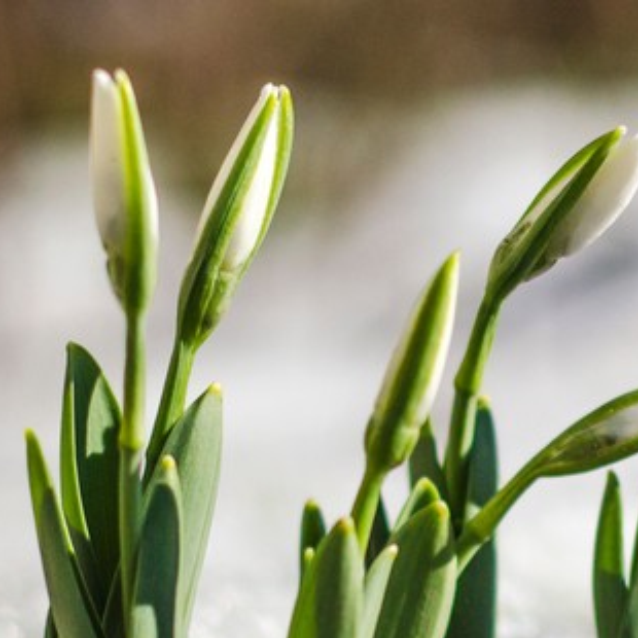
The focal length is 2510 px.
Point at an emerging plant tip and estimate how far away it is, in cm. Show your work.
Location: (237, 213)
Endpoints: (188, 344), (285, 87)
Size in the image = √((285 − 188)² + (344 − 87)²) = 275 px
Physical size ≈ 3.1 cm
Depth = focal length × physical size ÷ size in the image = 2510 × 3.1 ÷ 275 = 28.3 cm
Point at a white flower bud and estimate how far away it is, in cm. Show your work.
Location: (122, 190)
Endpoints: (105, 73), (138, 311)
Size in the image = √((138 − 105)² + (311 − 73)²) = 240 px
Physical size ≈ 2.6 cm
Depth = focal length × physical size ÷ size in the image = 2510 × 2.6 ÷ 240 = 27.2 cm
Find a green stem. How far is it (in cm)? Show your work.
Location: (130, 451)
Endpoints: (124, 610), (136, 311)
Size in the image = √((136 − 124)² + (610 − 311)²) = 299 px
Physical size ≈ 3.3 cm
Depth = focal length × physical size ÷ size in the image = 2510 × 3.3 ÷ 299 = 27.7 cm
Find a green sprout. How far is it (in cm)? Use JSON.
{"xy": [138, 505], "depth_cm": 28.6}
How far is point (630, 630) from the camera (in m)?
0.315
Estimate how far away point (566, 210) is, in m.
0.289
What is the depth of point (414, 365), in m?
0.277
